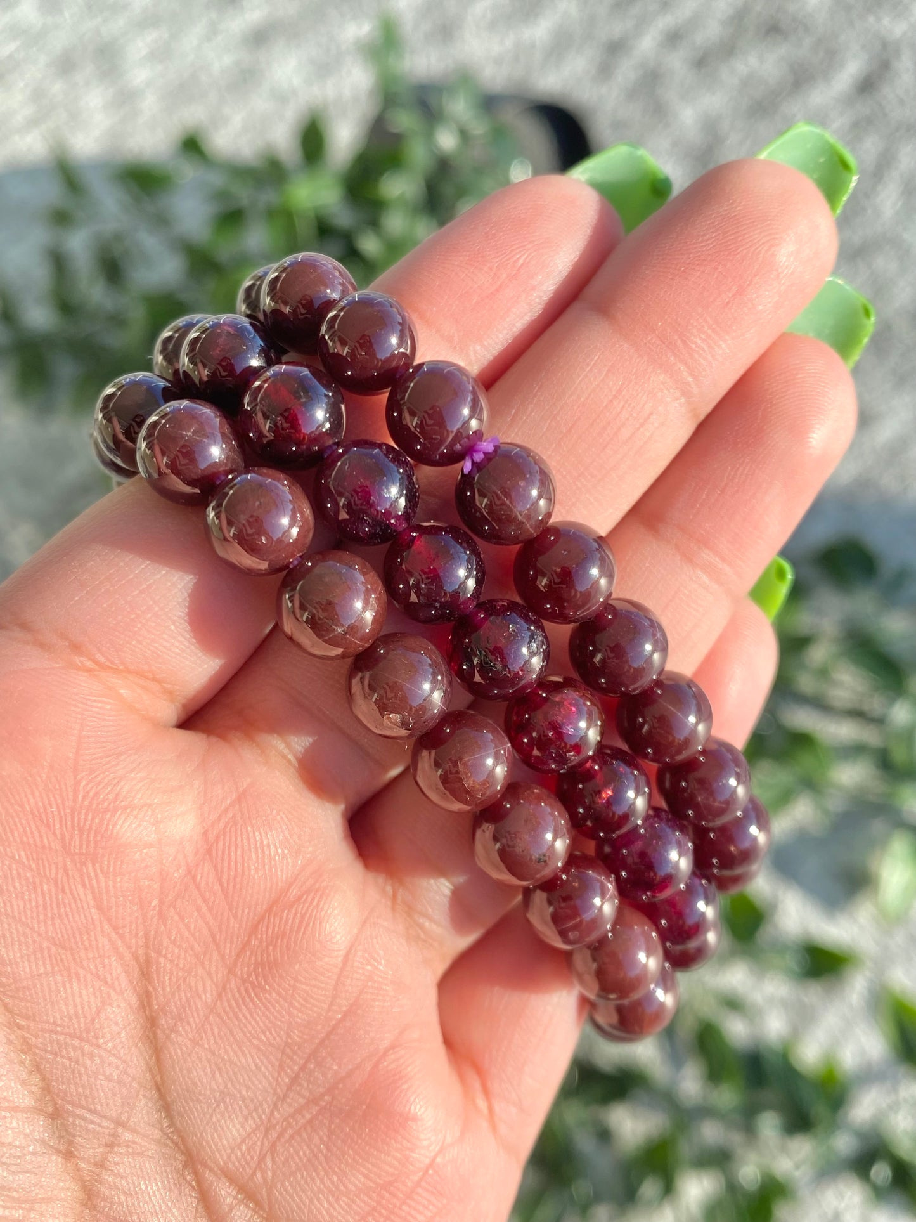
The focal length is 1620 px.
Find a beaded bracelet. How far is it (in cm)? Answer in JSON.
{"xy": [496, 645], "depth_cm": 15.6}
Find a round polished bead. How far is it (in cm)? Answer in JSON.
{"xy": [260, 520], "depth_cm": 15.1}
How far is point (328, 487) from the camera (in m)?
0.16
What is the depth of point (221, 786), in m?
0.16
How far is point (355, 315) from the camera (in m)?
0.16
